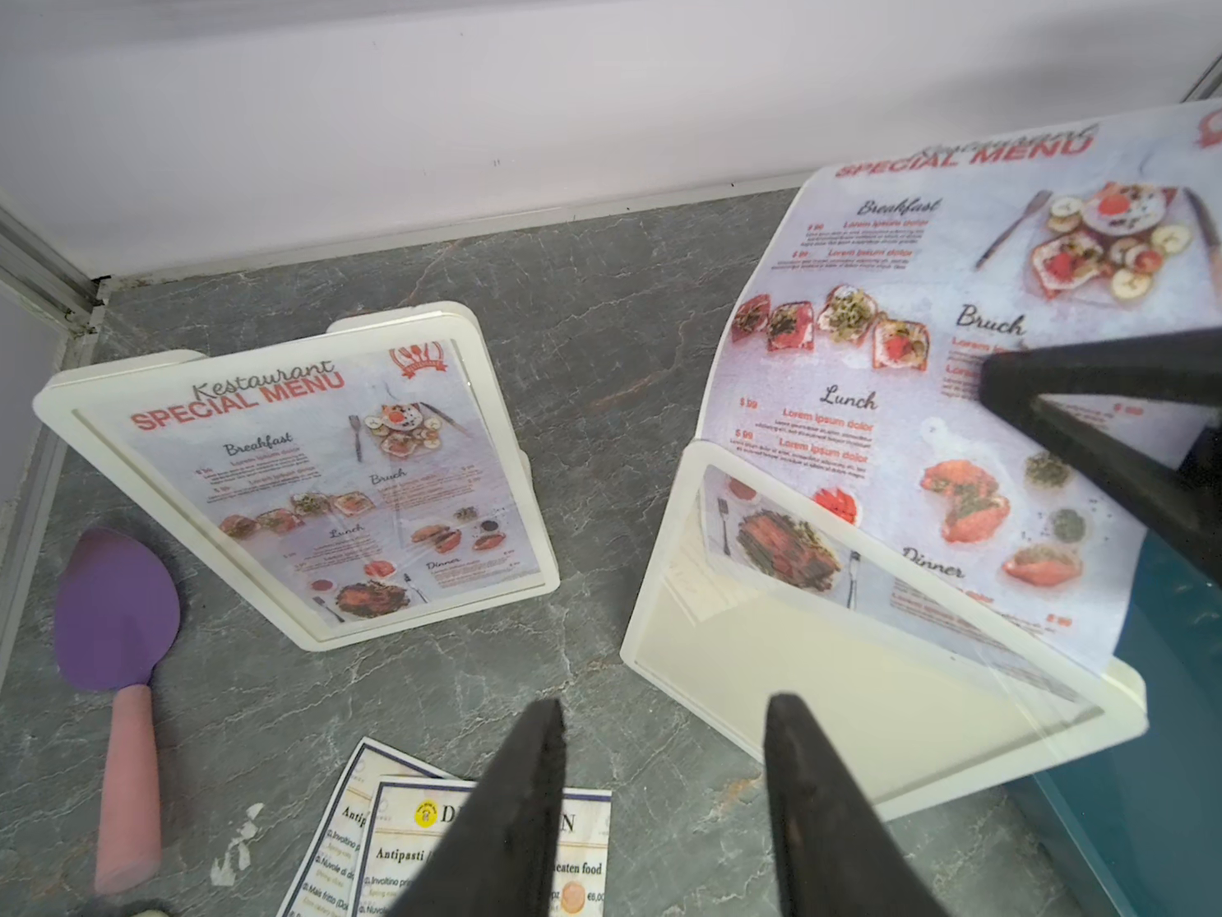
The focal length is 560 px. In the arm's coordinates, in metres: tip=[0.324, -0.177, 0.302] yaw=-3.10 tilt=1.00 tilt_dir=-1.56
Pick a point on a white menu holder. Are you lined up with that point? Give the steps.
White menu holder: pixel (951, 709)
Where the gripper would land if it went straight down: (634, 752)
Offset right in the picture: about 0.119 m
Offset up in the picture: about 0.011 m
Picture right, in the arm's axes = (cos(yaw), sin(yaw)) = (cos(-3.10), sin(-3.10)) = (-0.999, -0.042)
Picture up, in the arm's axes = (-sin(yaw), cos(yaw)) = (0.042, -0.999)
Move = offset right * picture right + offset up * picture up = 0.119 * (-0.999, -0.042) + 0.011 * (0.042, -0.999) = (-0.118, -0.016) m
New position = tip + move = (0.324, -0.177) + (-0.118, -0.016) = (0.206, -0.193) m
Length of the move = sqrt((-0.118)^2 + (-0.016)^2) = 0.119 m
Lined up (within 0.02 m)? 0.119 >= 0.02, so no
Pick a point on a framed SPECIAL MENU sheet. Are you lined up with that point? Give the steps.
Framed SPECIAL MENU sheet: pixel (326, 459)
Where the gripper would land if it went straight down: (634, 752)
Offset right in the picture: about -0.149 m
Offset up in the picture: about 0.111 m
Picture right, in the arm's axes = (cos(yaw), sin(yaw)) = (cos(-3.10), sin(-3.10)) = (-0.999, -0.042)
Picture up, in the arm's axes = (-sin(yaw), cos(yaw)) = (0.042, -0.999)
Move = offset right * picture right + offset up * picture up = -0.149 * (-0.999, -0.042) + 0.111 * (0.042, -0.999) = (0.154, -0.105) m
New position = tip + move = (0.324, -0.177) + (0.154, -0.105) = (0.478, -0.282) m
Length of the move = sqrt(0.154^2 + (-0.105)^2) = 0.186 m
Lined up (within 0.02 m)? 0.186 >= 0.02, so no
